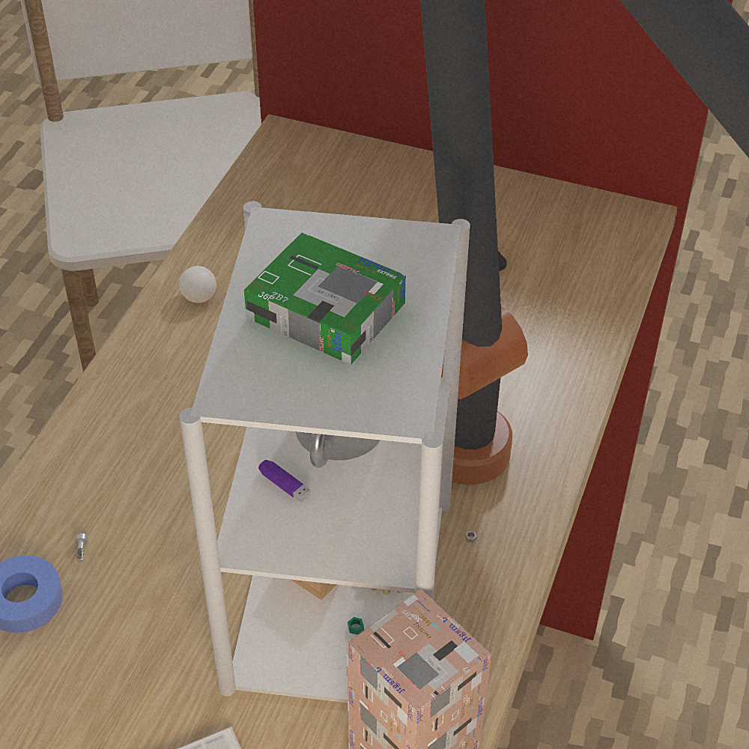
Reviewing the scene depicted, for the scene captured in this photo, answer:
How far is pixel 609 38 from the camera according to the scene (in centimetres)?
149.6

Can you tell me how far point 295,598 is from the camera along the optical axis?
1.226 metres

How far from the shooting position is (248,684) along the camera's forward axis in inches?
45.90

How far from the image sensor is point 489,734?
1140 millimetres

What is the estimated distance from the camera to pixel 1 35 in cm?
352.4

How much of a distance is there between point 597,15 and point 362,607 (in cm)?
69.6

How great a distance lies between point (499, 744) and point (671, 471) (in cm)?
65.7

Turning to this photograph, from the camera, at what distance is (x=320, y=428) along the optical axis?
91.1 centimetres

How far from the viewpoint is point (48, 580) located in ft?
4.008

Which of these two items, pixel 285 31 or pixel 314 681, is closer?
pixel 314 681

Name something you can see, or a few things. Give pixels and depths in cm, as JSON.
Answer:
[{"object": "ball", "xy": [198, 284], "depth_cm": 147.1}]

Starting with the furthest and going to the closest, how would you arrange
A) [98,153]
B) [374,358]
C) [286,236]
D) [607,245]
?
1. [98,153]
2. [607,245]
3. [286,236]
4. [374,358]

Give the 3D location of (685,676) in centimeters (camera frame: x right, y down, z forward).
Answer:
(50.5, 49.0, 223.0)

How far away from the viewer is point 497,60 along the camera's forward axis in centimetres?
156.6

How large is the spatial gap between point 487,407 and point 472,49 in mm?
361

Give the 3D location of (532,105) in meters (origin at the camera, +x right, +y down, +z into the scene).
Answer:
(0.183, -0.311, 1.591)

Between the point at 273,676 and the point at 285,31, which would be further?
the point at 285,31

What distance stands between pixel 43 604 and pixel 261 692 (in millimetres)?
209
